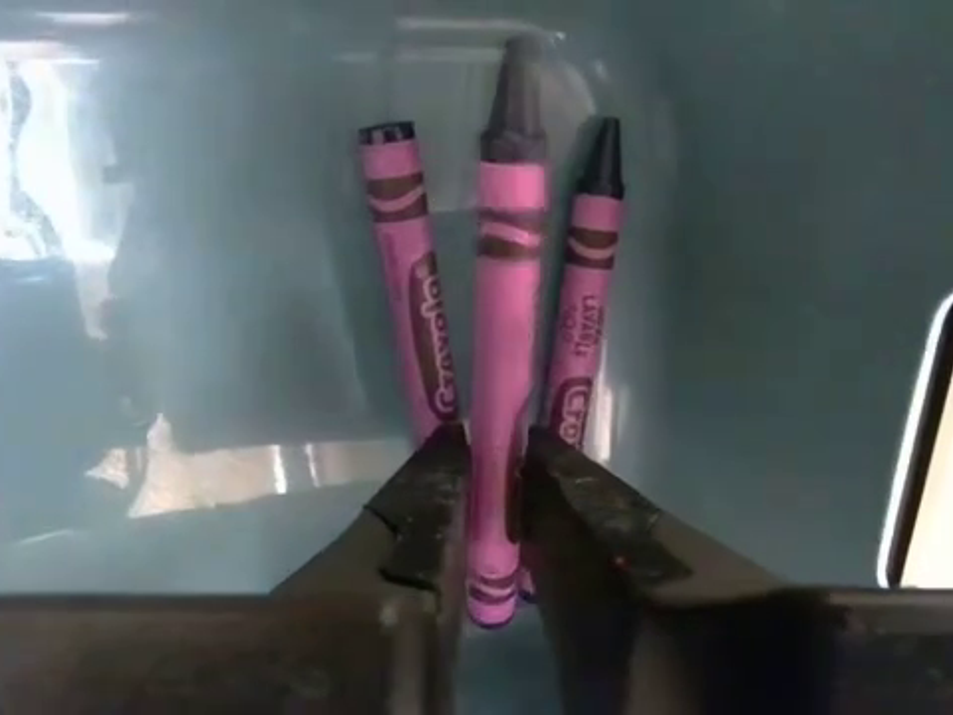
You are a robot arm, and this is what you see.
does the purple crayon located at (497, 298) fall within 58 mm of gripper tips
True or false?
True

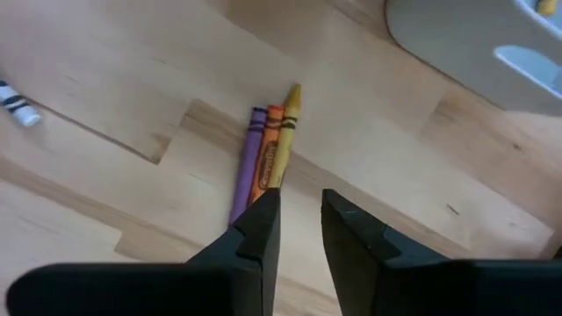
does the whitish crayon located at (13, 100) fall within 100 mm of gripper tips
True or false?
False

